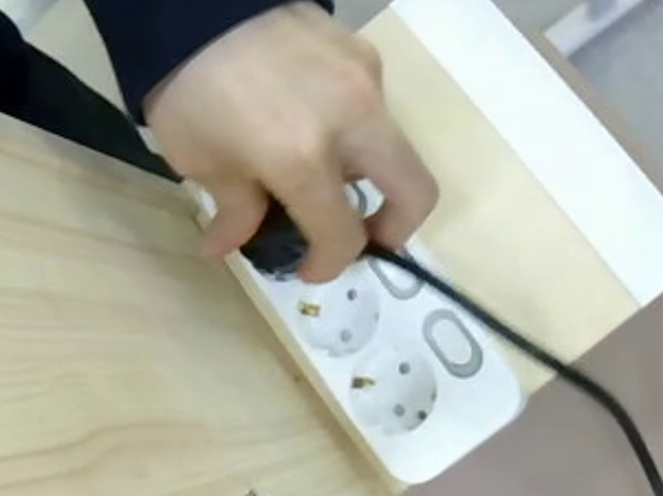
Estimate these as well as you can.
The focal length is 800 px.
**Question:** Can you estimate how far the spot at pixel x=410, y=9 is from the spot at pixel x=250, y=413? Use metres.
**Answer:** 0.222m

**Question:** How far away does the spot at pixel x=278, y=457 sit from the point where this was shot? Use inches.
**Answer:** 11.9in

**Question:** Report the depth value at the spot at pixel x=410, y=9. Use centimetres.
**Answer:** 40.1cm

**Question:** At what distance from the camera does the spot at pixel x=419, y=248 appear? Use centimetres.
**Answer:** 38.1cm

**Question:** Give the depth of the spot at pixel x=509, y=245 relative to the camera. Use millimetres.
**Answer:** 369mm

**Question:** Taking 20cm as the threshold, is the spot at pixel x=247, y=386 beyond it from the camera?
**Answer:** yes

